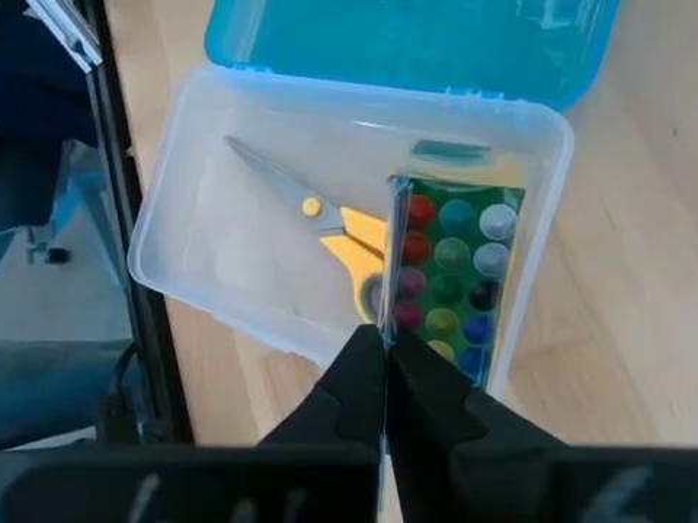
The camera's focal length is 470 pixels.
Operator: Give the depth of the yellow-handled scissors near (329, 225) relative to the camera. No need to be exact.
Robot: 10 inches.
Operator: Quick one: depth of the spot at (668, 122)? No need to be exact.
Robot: 8 inches.
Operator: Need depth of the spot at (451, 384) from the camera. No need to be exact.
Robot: 3 inches.
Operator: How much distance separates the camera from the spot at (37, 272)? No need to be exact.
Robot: 54 inches.
